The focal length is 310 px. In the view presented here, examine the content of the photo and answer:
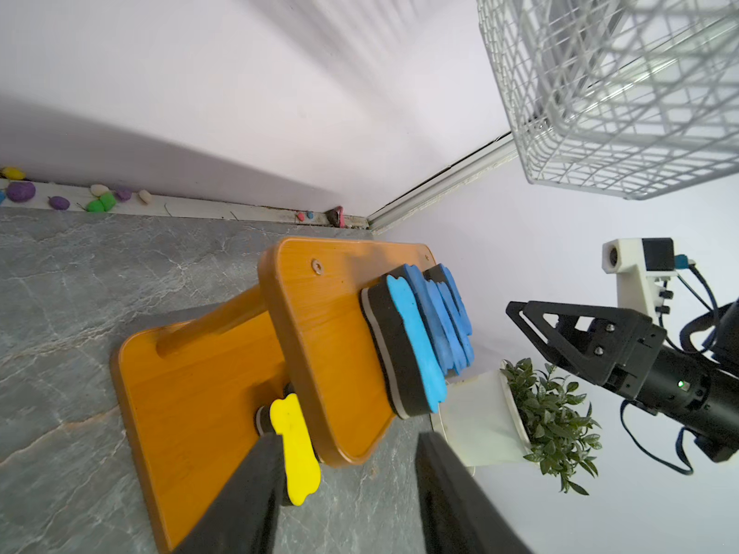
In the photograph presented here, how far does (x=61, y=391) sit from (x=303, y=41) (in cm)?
24.8

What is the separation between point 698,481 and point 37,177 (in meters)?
0.97

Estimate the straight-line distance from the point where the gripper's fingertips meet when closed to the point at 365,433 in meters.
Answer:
0.04

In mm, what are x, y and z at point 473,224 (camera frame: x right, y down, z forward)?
(213, -103, 668)

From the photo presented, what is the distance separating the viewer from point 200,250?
0.871 ft

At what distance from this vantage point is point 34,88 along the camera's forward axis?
0.501 ft

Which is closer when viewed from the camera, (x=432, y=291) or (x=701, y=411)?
(x=432, y=291)

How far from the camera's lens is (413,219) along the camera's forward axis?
2.328ft

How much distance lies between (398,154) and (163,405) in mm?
412

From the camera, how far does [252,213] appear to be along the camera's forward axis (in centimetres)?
36.6

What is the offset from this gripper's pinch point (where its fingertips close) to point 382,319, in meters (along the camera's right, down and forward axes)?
(0.014, -0.028, 0.074)

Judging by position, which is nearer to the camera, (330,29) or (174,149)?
(330,29)

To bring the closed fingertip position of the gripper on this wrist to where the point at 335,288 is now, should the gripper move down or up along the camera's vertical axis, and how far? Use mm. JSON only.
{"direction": "up", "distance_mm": 44}

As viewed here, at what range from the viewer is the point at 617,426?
62.7 cm

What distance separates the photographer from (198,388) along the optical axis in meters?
0.21

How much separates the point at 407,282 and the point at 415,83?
225 millimetres

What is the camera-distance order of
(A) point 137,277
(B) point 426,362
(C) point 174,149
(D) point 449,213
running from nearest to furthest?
1. (B) point 426,362
2. (A) point 137,277
3. (C) point 174,149
4. (D) point 449,213

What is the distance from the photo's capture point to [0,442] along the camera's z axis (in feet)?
0.43

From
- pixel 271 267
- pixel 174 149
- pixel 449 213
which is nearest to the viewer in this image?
pixel 271 267

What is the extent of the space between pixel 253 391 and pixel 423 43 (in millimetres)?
315

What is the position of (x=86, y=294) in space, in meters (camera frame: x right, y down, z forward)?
(-0.176, 0.010, 0.179)

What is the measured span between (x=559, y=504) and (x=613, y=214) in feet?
1.82

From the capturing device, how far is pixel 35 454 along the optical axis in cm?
13.8

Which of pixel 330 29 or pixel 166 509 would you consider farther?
pixel 330 29

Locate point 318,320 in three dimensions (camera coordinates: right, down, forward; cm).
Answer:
(-2.3, 1.8, 13.6)

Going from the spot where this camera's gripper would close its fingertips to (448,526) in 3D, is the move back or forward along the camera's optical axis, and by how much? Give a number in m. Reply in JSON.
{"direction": "back", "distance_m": 0.026}

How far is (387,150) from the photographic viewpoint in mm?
433
